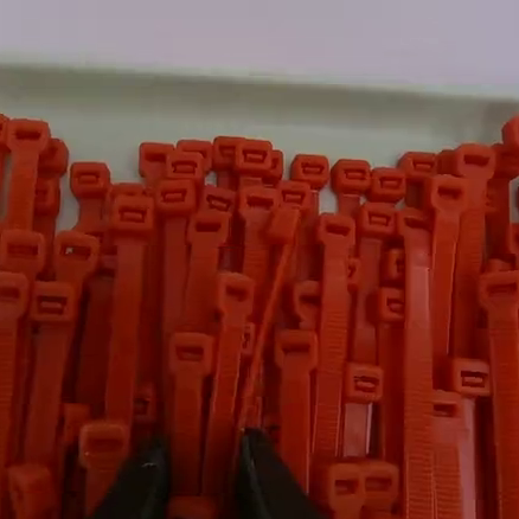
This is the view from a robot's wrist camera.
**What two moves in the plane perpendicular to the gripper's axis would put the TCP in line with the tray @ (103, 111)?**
Left by 2.6 cm, up by 6.1 cm.

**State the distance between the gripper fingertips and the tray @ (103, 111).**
Roughly 8.9 cm.

